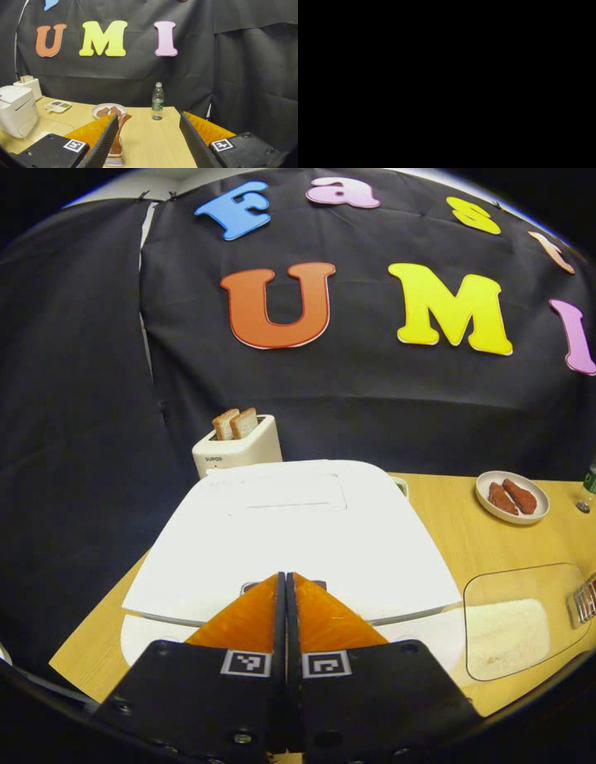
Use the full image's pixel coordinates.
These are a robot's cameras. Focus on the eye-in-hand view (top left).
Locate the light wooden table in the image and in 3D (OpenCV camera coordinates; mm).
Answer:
(154, 156), at (21, 304, 371)

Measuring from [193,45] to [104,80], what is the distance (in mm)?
754

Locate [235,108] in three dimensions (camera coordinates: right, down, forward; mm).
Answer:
(636, 229, 729)

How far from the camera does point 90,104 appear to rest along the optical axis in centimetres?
76.5

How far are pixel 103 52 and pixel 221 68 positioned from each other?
3.045 feet

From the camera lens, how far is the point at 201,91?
99.2 centimetres

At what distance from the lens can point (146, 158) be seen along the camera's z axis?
36.2cm

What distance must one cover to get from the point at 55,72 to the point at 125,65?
22.74 inches

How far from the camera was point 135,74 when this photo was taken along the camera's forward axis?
2.861 feet

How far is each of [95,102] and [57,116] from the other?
371 mm

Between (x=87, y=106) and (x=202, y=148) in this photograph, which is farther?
(x=87, y=106)

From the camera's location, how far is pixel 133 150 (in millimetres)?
401

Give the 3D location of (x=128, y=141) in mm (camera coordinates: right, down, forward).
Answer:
(-81, 274, 453)

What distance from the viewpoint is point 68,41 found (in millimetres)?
738

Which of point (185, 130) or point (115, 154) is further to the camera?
point (115, 154)

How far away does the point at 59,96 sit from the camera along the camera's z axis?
0.797m

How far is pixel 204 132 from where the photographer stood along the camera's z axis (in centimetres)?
10.3
